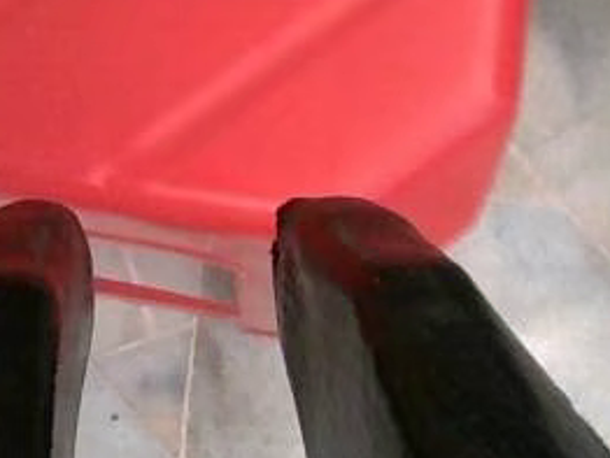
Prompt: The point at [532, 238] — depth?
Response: 67.9 cm

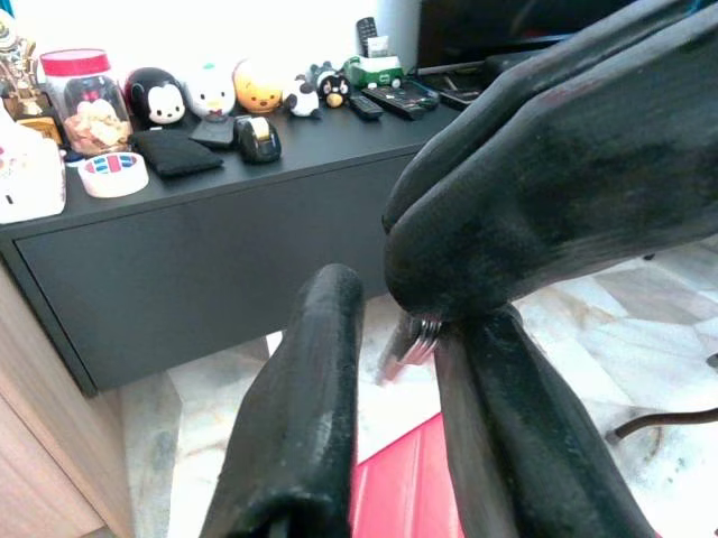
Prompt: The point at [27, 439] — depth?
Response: 57.4 cm

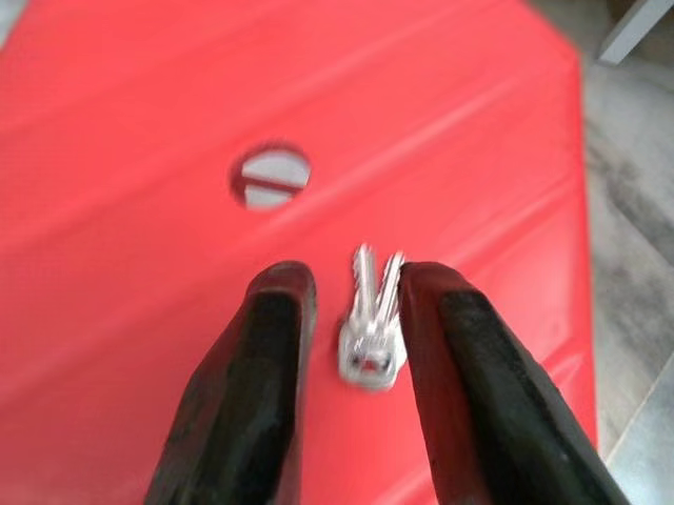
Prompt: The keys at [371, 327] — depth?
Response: 13.5 cm

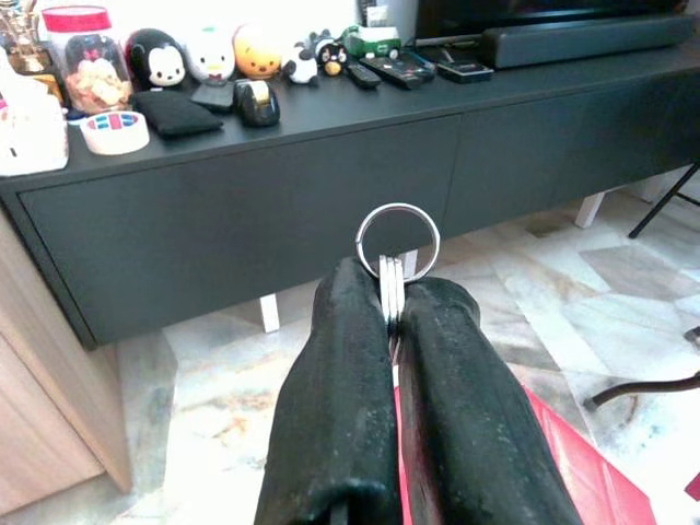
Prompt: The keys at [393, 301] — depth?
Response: 8.7 cm

